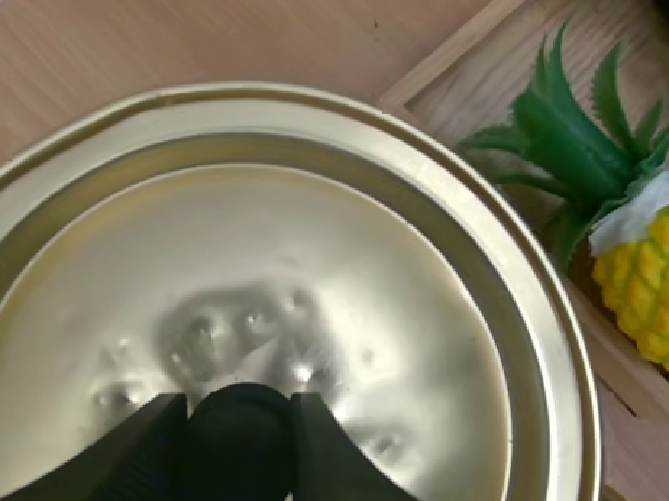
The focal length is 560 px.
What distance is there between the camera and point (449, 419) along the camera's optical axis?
0.485ft

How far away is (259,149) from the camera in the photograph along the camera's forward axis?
146mm

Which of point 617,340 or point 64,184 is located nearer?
point 64,184

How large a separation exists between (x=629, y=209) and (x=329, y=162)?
0.333 feet

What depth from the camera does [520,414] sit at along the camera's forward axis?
150mm

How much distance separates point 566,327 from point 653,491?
124 millimetres

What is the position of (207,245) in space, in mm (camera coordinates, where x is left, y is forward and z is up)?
(33, 146, 1)

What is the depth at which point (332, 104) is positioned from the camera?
0.145 meters

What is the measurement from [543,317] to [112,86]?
0.631ft

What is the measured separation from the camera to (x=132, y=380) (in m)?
0.140

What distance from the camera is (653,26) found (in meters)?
0.245

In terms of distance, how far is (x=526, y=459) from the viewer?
0.149 metres

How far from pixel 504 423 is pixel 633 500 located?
116 millimetres

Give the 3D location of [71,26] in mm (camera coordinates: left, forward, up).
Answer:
(113, 237, 96)

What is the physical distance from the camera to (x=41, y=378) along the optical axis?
137 mm

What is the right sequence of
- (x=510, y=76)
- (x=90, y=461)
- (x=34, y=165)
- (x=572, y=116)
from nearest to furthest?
1. (x=90, y=461)
2. (x=34, y=165)
3. (x=572, y=116)
4. (x=510, y=76)

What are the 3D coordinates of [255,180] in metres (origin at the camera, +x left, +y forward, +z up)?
(0.021, 0.148, 0.018)

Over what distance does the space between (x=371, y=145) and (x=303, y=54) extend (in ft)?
0.373

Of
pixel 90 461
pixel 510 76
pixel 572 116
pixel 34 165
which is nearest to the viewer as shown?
pixel 90 461

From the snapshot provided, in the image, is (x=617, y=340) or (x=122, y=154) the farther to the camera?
(x=617, y=340)

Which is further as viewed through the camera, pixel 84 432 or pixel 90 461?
pixel 84 432

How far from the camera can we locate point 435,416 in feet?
0.484
